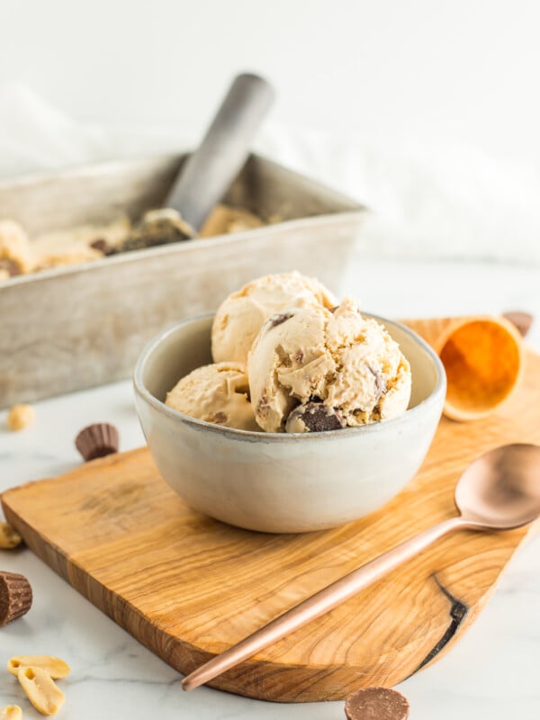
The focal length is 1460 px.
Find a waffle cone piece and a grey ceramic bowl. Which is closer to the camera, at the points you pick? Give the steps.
Waffle cone piece: at (474, 361), depth ≈ 70.7 cm
Grey ceramic bowl: at (277, 458), depth ≈ 55.1 cm
Compare the depths: 55.1 < 70.7
Closer to the camera: grey ceramic bowl
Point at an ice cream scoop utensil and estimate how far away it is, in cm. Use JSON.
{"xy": [221, 150], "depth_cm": 86.3}
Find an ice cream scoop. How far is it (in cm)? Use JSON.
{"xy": [325, 370], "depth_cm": 56.2}
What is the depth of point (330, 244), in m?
0.803
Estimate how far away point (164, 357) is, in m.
0.630
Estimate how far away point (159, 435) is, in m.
0.574
